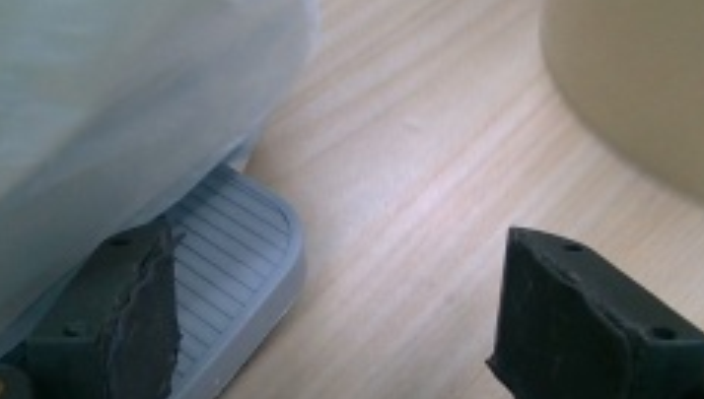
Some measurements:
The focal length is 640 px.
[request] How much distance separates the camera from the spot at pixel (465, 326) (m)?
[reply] 0.134 m
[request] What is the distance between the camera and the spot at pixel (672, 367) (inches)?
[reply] 2.7 in
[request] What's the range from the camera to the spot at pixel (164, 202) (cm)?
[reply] 10.8 cm
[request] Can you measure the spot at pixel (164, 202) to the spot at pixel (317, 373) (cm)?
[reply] 4.8 cm
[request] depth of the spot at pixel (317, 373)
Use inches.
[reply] 5.0 in
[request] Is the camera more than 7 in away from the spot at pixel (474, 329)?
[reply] no
